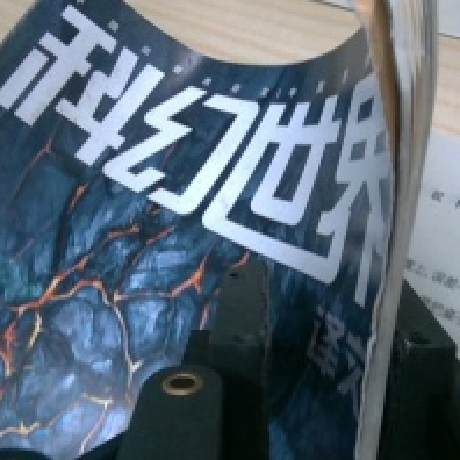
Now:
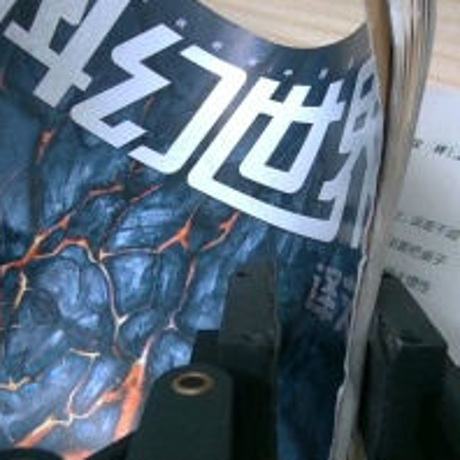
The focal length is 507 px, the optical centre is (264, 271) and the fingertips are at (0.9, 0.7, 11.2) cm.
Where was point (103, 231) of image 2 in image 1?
[118, 272]
